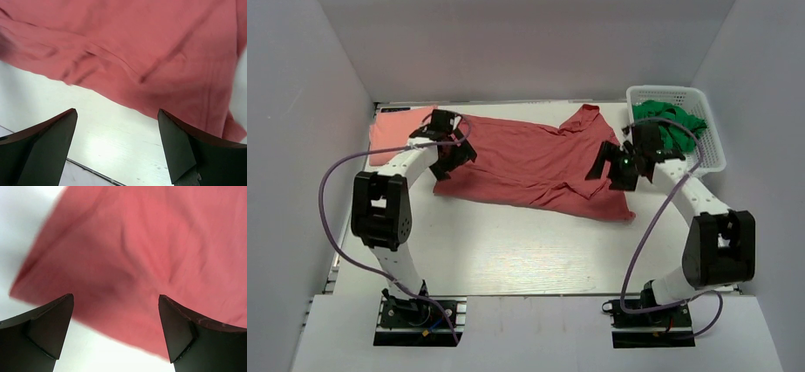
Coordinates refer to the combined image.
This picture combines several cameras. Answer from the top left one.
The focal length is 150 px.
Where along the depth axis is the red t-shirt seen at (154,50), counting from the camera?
Approx. 21.4 centimeters
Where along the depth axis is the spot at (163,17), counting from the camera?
Approx. 19.1 centimeters
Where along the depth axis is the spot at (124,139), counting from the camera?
Approx. 31.3 centimeters
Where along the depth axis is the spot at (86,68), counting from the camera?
Approx. 28.2 centimeters
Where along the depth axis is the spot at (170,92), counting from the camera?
Approx. 22.5 centimeters
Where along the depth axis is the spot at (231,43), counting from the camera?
Approx. 16.8 centimeters
